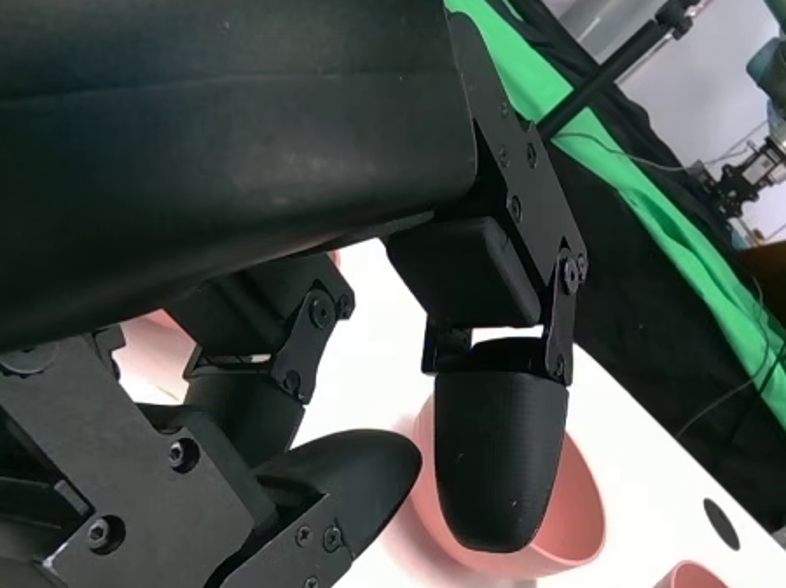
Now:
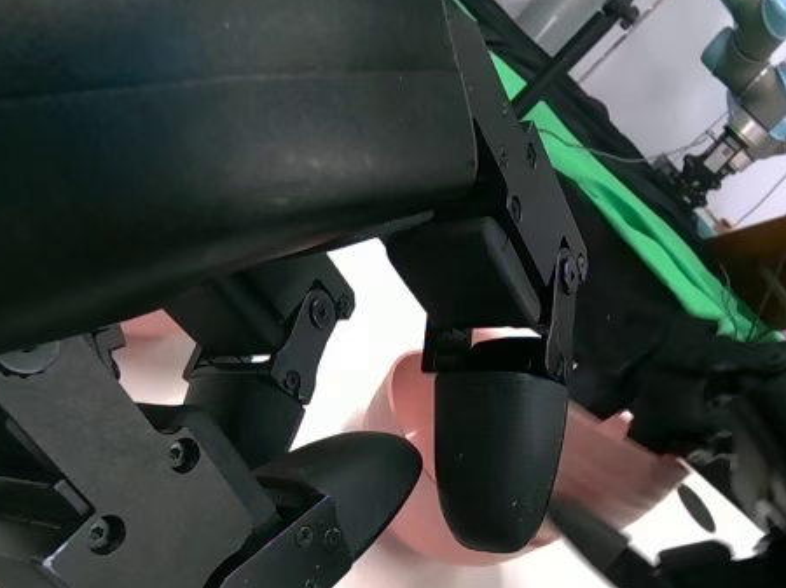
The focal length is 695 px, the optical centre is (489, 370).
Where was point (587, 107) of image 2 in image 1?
[629, 113]
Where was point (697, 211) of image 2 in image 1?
[732, 222]
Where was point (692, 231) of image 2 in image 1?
[726, 242]
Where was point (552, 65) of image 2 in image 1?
[601, 71]
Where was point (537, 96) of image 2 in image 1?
[583, 102]
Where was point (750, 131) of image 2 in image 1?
out of view
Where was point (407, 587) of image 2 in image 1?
out of view
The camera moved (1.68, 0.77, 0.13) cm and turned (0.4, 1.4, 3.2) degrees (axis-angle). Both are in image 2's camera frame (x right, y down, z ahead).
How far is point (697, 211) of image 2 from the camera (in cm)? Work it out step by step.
Match in image 1: (732, 222)
Lens distortion: small
Without the rotation = (732, 222) rotated by (-0.4, -1.4, -3.2) degrees = (704, 216)
Disparity in x = 704 − 697 = 7 px, too small to triangulate
Estimated depth ≈ 144.5 cm
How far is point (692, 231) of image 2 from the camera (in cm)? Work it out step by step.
Match in image 1: (726, 242)
Lens distortion: small
Without the rotation = (726, 242) rotated by (-0.4, -1.4, -3.2) degrees = (700, 236)
Disparity in x = 700 − 692 = 8 px, too small to triangulate
Estimated depth ≈ 127.8 cm
